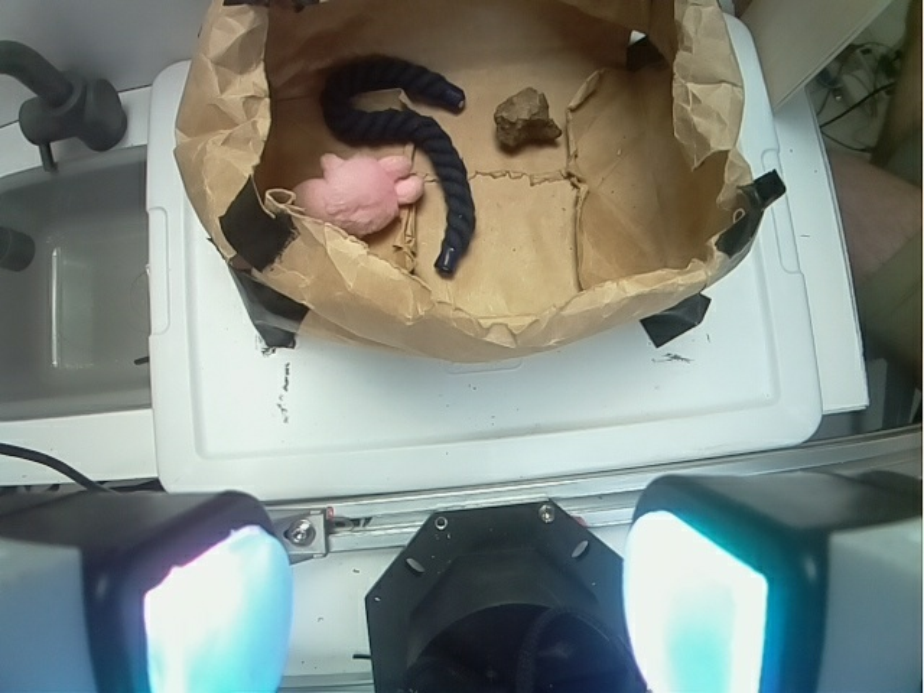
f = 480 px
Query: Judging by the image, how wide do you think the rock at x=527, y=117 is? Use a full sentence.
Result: A grasp on the rock at x=527, y=117 requires a jaw opening of about 32 millimetres.
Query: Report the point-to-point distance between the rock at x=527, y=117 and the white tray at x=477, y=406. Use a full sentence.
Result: distance from the rock at x=527, y=117 to the white tray at x=477, y=406 is roughly 171 millimetres
